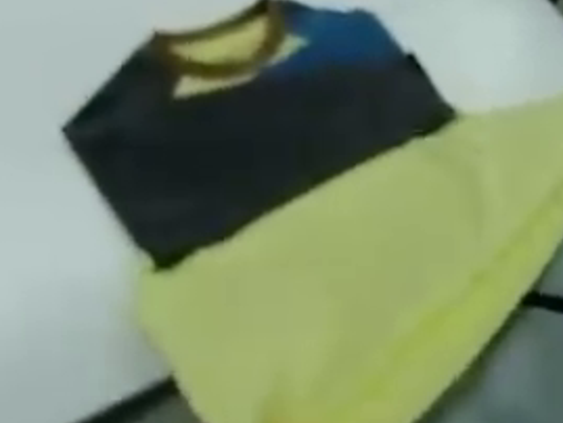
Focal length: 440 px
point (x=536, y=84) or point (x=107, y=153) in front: point (x=107, y=153)
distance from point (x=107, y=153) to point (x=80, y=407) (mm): 196
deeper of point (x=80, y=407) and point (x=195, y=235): point (x=195, y=235)
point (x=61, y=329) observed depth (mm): 282
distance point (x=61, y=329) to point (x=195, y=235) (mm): 122
